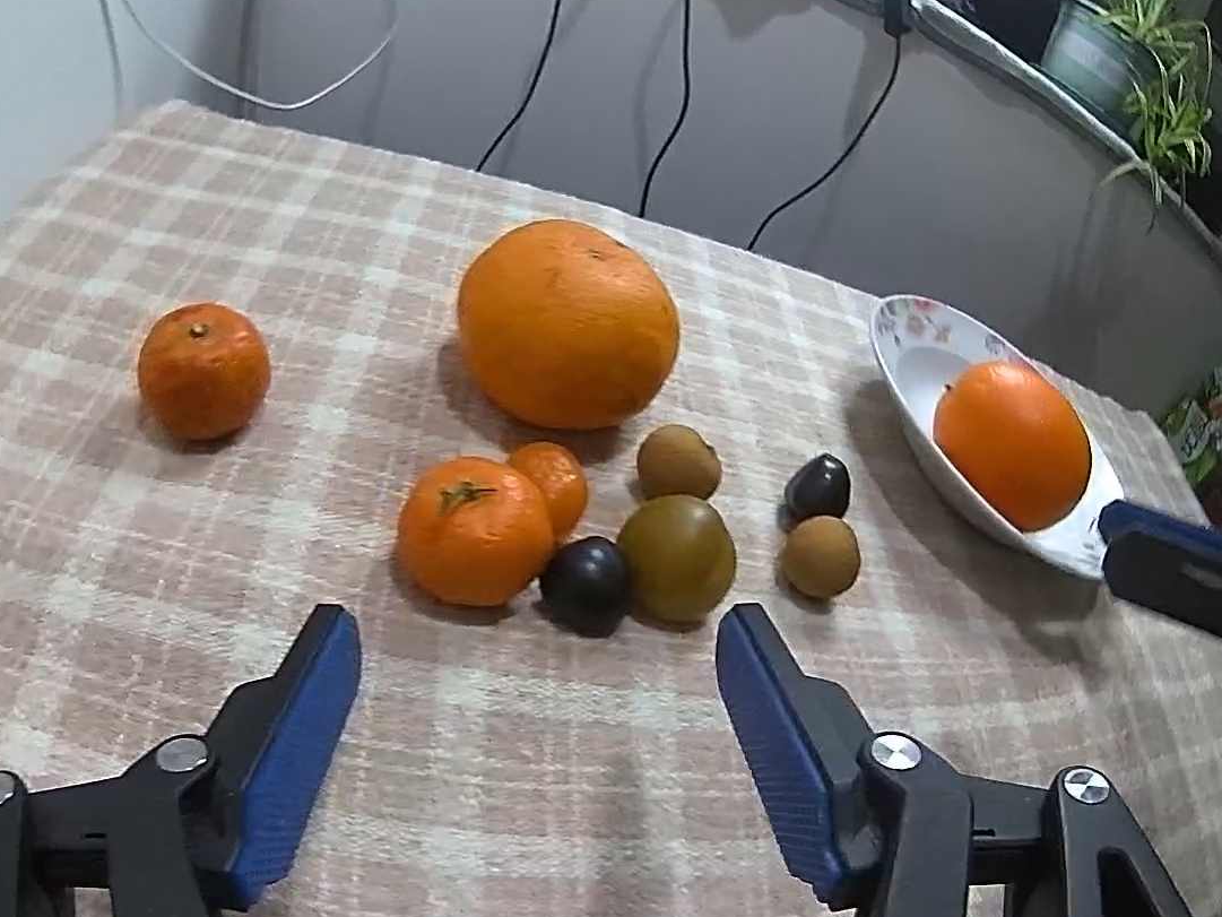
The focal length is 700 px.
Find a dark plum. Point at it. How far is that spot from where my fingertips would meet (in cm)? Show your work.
Where the fingertips would meet: at (538, 618), depth ≈ 13.1 cm
Dark plum: at (586, 586), depth ≈ 17.1 cm
Ahead = object depth − fingertip depth = 17.1 − 13.1 = 4.0 cm
Right of the fingertips ≈ 1.2 cm
Down from the fingertips ≈ 0.2 cm
Total distance = √(ahead² + right² + down²) = √(4.0² + 1.2² + 0.2²) = 4.2 cm
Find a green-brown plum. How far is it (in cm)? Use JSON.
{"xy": [675, 559], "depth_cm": 17.6}
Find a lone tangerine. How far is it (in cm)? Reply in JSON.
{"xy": [204, 372], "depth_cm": 16.9}
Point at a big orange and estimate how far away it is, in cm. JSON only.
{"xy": [568, 322], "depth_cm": 19.4}
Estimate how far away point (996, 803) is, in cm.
6.2
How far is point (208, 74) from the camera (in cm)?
39.9
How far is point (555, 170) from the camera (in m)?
0.53
